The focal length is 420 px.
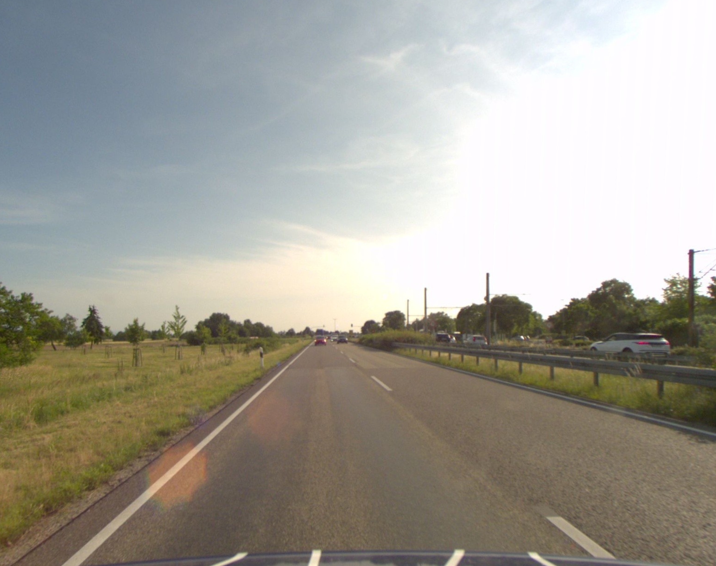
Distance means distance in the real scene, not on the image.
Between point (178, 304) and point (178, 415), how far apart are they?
37327 mm

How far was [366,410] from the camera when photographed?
8.99 meters

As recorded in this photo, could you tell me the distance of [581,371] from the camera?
35.7 feet

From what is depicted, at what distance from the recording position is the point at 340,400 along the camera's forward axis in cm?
1032

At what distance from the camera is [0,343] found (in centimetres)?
1893

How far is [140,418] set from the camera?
8231 millimetres

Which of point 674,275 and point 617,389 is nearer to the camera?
point 617,389

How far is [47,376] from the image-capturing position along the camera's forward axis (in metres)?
19.7

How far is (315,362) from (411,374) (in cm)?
907

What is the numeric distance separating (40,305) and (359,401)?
2228cm

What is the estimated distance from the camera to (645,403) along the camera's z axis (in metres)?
8.72

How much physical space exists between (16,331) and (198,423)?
1929cm

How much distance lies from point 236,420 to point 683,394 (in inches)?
373

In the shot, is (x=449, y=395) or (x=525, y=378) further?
(x=525, y=378)

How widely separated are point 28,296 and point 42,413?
15162 mm

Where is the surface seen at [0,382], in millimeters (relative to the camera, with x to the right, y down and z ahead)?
(-13895, 3803, 14750)

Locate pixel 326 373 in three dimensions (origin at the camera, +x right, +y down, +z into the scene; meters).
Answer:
(-1.40, 3.86, 17.61)

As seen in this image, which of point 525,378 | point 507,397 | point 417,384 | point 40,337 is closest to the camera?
point 507,397

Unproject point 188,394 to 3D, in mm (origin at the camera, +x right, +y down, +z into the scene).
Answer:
(-5060, 3303, 11790)

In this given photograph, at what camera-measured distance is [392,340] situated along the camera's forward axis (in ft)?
125

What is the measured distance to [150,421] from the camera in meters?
7.93

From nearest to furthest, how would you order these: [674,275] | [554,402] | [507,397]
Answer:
[554,402]
[507,397]
[674,275]

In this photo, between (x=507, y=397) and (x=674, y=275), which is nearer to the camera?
(x=507, y=397)
